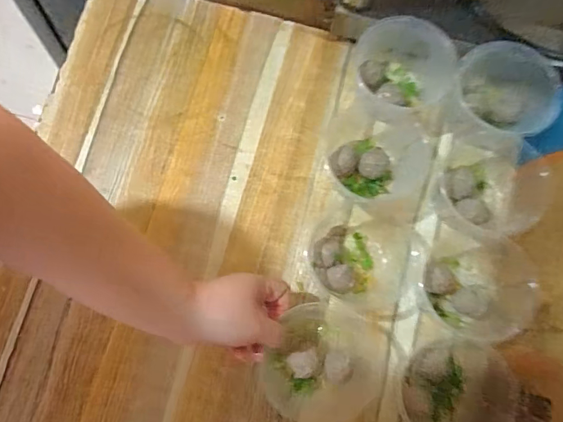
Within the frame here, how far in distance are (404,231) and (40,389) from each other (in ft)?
1.405

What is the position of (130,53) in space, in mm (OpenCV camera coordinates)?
(-185, -191, 515)

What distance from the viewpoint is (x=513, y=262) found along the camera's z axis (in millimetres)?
469

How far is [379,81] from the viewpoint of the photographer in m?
0.516

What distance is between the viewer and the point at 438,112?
512 mm

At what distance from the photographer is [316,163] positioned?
0.500 metres

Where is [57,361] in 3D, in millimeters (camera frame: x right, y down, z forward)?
(-238, 160, 414)

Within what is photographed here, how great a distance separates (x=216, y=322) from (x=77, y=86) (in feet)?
1.136

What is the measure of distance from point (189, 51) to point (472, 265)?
413 mm

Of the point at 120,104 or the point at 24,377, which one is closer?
the point at 24,377

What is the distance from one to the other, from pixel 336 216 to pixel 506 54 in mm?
250

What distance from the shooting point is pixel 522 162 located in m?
0.508

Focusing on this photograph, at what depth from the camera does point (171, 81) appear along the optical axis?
51.7 cm

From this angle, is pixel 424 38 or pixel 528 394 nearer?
pixel 528 394

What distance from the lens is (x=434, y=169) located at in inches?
19.57

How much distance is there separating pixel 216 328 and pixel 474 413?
0.949 feet

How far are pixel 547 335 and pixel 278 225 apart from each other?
273 millimetres

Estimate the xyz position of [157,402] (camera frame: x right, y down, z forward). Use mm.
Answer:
(-130, 201, 417)

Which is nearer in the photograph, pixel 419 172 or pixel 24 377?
pixel 24 377

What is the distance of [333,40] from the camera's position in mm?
542

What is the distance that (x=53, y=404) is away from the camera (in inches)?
15.74
